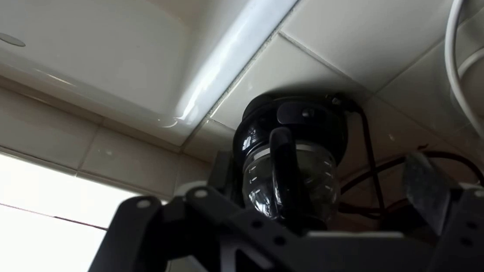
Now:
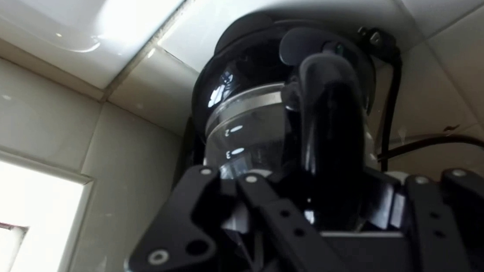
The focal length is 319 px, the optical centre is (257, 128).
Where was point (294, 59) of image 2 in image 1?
[285, 120]
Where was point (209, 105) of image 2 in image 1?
[243, 149]
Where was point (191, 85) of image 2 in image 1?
[232, 139]
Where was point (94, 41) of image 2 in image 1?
[174, 120]
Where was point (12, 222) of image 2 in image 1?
hidden
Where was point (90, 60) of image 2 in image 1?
[172, 130]
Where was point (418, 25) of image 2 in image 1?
[365, 87]
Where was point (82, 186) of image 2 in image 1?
hidden
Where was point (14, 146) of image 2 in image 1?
[139, 184]
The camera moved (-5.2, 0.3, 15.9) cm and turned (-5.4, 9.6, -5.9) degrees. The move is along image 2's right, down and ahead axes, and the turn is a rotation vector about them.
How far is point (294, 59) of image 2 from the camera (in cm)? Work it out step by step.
Match in image 1: (285, 120)
Lens distortion: small
Without the rotation = (285, 120) rotated by (5.4, -9.6, 5.9) degrees = (234, 90)
Disparity in x = 234 - 294 = -60 px
Pixels from centre = 234 - 257 = -23 px
Depth = (focal length * move right - pixels from centre * move ahead) / disparity = (319 * (-5.2) - (-23) * 15.9) / (-60) = (-1658.8 - (-365.7)) / (-60) = -1293.1 / (-60) = 21.6 cm
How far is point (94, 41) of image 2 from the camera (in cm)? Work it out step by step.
Match in image 1: (174, 120)
Lens distortion: small
Without the rotation = (174, 120) rotated by (5.4, -9.6, 5.9) degrees = (116, 76)
Disparity in y = 76 - 41 = 35 px
Pixels from centre = 76 - 128 = -52 px
Depth = (focal length * move down - pixels from centre * move ahead) / disparity = (319 * 0.3 - (-52) * 15.9) / 35 = (95.7 - (-826.8)) / 35 = 922.5 / 35 = 26.4 cm
